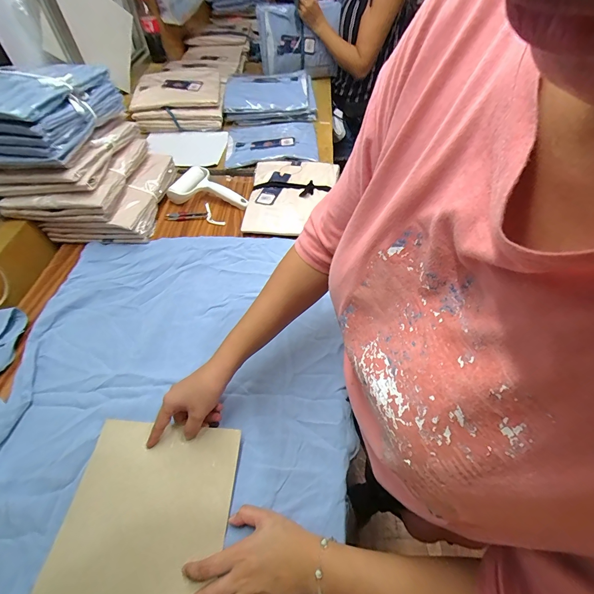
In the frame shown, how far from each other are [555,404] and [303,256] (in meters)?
0.298

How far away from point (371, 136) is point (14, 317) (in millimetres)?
657

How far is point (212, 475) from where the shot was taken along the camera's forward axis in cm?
40.9

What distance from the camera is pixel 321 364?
1.659ft

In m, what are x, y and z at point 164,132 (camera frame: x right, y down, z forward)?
(-0.407, -0.504, 0.955)

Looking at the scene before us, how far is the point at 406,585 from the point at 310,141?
0.925m

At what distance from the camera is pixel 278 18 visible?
1067 mm

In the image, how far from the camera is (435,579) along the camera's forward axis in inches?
10.25

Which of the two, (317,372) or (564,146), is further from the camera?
(317,372)

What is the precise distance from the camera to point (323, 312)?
0.563 m

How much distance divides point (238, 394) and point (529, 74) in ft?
1.517

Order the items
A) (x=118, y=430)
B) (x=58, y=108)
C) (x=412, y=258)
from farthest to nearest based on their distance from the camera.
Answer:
(x=58, y=108)
(x=118, y=430)
(x=412, y=258)

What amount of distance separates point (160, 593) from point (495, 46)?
561mm

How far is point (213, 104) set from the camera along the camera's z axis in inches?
37.75

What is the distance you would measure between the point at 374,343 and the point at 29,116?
24.99 inches

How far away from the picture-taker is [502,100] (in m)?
0.152

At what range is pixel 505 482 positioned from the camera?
6.28 inches

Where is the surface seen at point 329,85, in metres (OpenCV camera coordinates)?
(0.125, -0.810, 1.193)

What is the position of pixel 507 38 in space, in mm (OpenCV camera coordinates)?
(105, -129, 156)

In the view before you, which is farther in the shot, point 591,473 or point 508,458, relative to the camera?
point 508,458

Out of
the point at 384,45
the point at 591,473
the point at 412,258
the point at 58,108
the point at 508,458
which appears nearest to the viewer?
the point at 591,473

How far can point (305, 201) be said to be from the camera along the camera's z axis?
0.726m

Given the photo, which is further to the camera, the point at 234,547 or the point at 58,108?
the point at 58,108
